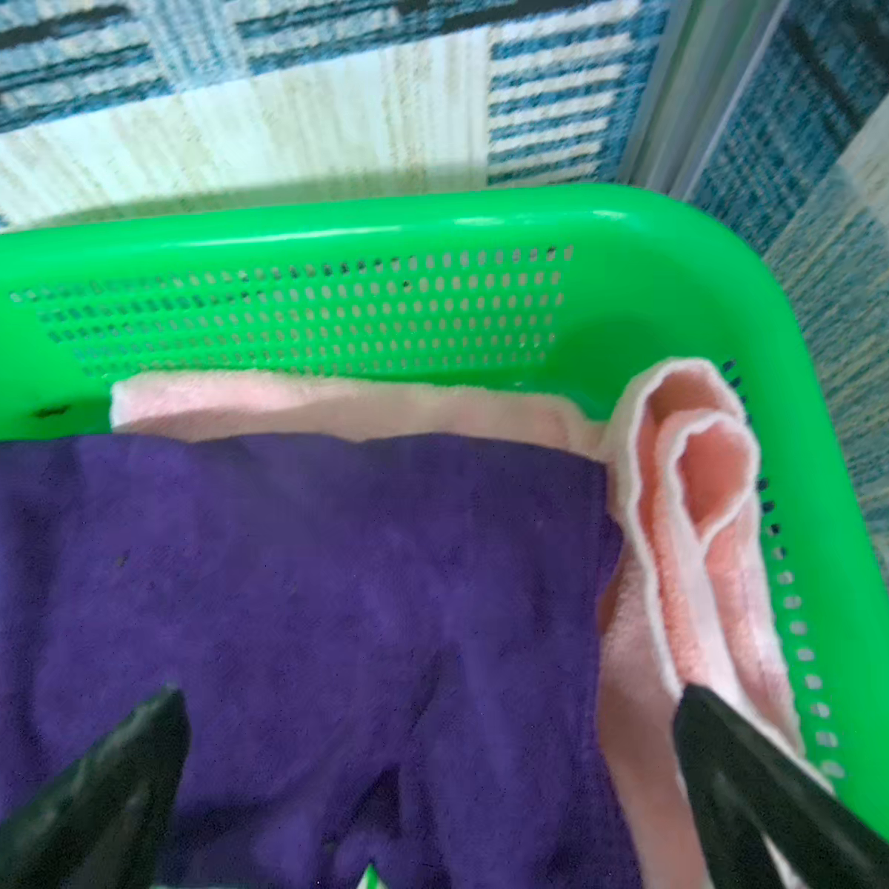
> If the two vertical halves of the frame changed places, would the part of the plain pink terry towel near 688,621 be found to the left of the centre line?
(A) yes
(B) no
(A)
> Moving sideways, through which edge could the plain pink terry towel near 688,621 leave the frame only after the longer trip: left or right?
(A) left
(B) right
(A)
